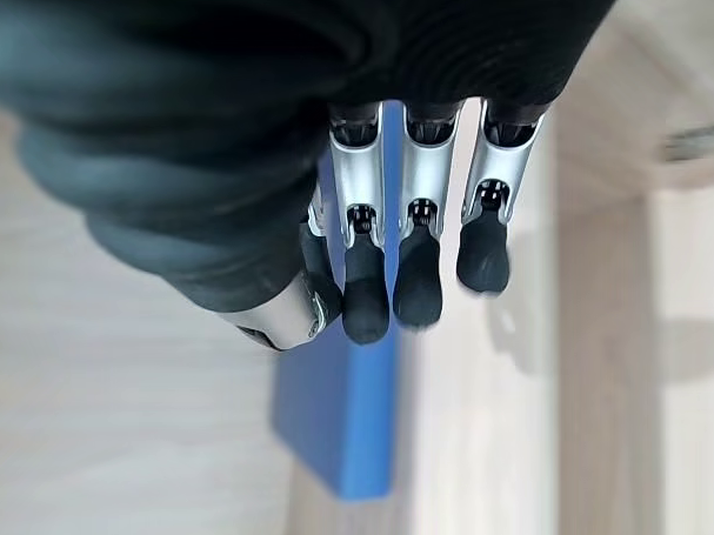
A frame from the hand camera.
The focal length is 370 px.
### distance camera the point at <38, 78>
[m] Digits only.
0.039

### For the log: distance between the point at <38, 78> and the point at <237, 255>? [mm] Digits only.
31

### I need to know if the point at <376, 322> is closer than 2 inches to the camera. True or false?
False.

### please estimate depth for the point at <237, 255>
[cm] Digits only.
6.0

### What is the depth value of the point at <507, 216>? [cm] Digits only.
12.7

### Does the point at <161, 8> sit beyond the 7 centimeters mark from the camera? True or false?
False.

